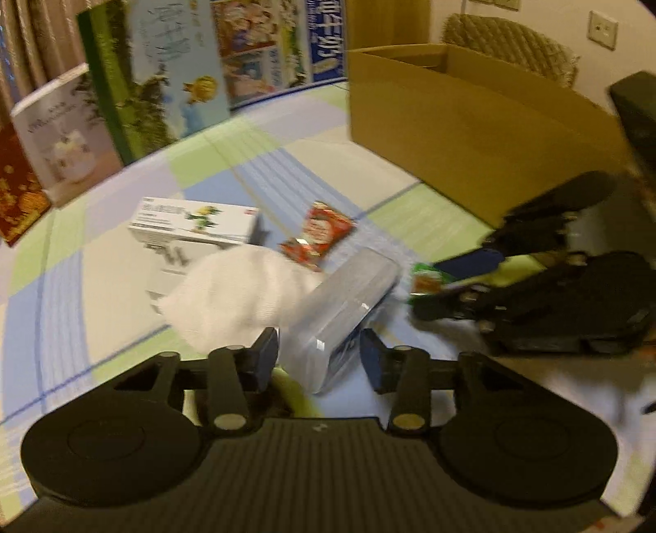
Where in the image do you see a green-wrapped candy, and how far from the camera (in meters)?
[424,281], 0.194 meters

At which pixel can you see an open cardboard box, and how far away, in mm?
(471,131), 231 mm

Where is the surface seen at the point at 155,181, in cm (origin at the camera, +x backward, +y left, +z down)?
(-36.0, 22.1, -10.5)

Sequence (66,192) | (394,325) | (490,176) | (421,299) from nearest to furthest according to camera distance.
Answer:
(421,299) < (394,325) < (490,176) < (66,192)

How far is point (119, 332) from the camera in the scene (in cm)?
21.4

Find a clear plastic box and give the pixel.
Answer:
(336, 311)

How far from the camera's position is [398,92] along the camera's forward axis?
27.5 centimetres

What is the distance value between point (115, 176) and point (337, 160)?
0.34 metres

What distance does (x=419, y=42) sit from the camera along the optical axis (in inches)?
30.25

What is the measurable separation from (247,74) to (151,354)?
484 mm

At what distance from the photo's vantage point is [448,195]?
300 millimetres

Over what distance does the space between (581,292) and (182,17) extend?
51.8 centimetres

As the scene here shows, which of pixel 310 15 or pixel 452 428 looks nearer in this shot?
pixel 452 428

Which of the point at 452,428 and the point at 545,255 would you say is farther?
the point at 545,255

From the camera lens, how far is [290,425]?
0.197 ft

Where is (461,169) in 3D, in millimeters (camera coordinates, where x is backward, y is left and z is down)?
(-267, -138, -87)

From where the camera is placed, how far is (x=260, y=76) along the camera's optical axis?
484 mm

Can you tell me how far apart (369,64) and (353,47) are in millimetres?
496

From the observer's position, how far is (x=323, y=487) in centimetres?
4.3

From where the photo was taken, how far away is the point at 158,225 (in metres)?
0.25
